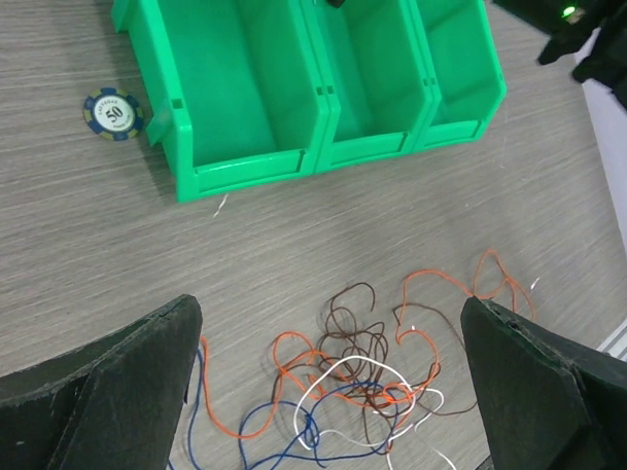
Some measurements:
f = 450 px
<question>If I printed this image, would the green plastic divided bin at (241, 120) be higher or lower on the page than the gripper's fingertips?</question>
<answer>higher</answer>
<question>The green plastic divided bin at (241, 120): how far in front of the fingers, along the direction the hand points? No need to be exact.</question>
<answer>10 inches</answer>
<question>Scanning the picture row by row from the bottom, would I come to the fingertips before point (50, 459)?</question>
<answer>no</answer>
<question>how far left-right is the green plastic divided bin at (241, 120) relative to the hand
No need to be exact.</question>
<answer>left: 3 inches</answer>
